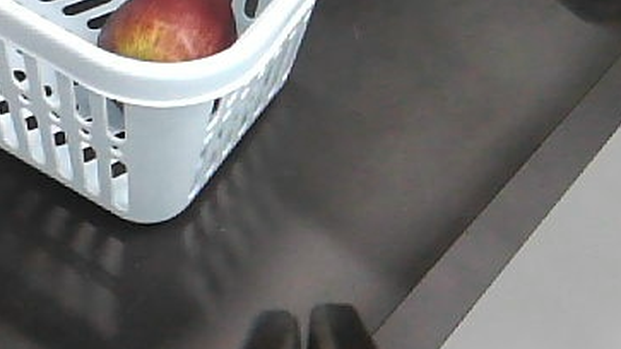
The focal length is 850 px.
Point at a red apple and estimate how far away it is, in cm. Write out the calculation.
Location: (175, 19)
Opposite edges: (108, 19), (233, 19)
Apparent span = 233 - 108 = 125 px
Physical span ~ 6.5 cm
Depth = focal length * physical span / apparent span = 850 * 6.5 / 125 = 44.2 cm
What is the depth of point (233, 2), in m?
0.52
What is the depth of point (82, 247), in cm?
43.7
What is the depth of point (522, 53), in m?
0.57
